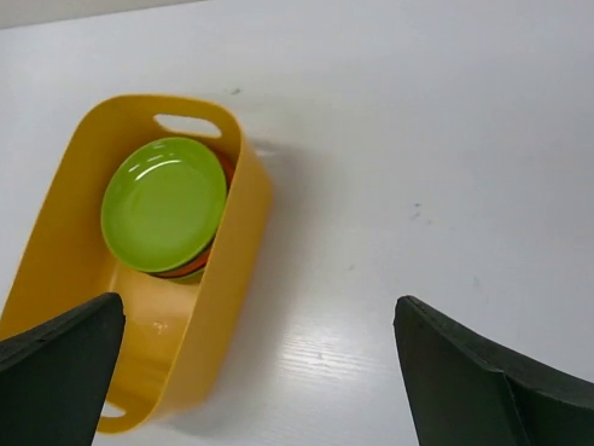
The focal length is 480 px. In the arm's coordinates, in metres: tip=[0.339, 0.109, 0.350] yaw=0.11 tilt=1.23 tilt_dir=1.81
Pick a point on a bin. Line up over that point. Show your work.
Bin: pixel (228, 260)
Spot straight below the gripper: (391, 373)
Error right in the image ~ -0.130 m
Error up in the image ~ 0.099 m
Image right, in the arm's axes = (cos(yaw), sin(yaw)) = (cos(0.11), sin(0.11)) = (0.994, 0.110)
Image up, in the arm's axes = (-sin(yaw), cos(yaw)) = (-0.110, 0.994)
Move = error right * image right + error up * image up = -0.130 * (0.994, 0.110) + 0.099 * (-0.110, 0.994) = (-0.140, 0.084) m
Target = tip + move = (0.339, 0.109) + (-0.140, 0.084) = (0.199, 0.193) m
Distance to move = sqrt((-0.140)**2 + 0.084**2) = 0.163 m
Lined up already (within 0.02 m)? 0.163 >= 0.02, so no
